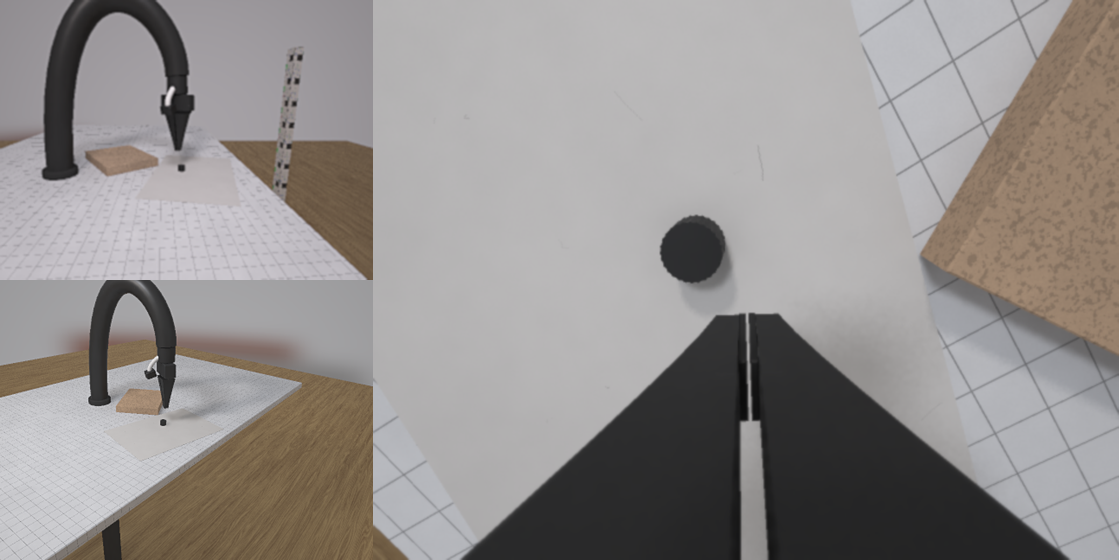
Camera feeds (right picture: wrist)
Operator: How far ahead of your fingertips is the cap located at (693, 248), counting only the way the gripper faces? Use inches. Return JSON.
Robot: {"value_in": 1.6}
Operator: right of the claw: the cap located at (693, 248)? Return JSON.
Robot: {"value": false}
